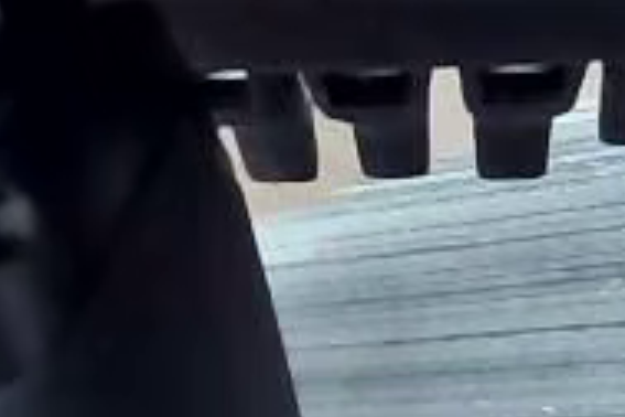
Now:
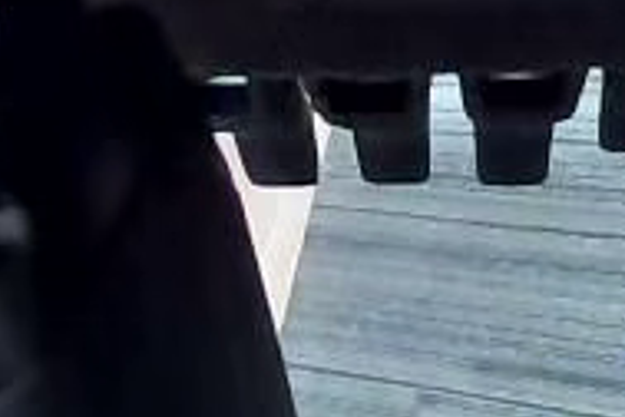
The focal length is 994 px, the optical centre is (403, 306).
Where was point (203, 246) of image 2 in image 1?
on the gripper
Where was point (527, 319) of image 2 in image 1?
out of view
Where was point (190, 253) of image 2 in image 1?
on the gripper
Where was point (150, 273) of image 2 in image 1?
on the gripper
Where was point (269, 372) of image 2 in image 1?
on the gripper
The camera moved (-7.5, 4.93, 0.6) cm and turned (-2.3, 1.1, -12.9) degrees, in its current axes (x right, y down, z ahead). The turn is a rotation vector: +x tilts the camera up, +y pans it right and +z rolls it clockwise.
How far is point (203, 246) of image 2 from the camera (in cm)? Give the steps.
In image 1: it moves with the camera, so can't triangulate
Depth by eye ≈ 6.4 cm
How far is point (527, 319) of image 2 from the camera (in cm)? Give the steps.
In image 1: out of view, so can't triangulate
Depth by eye ≈ 64.3 cm
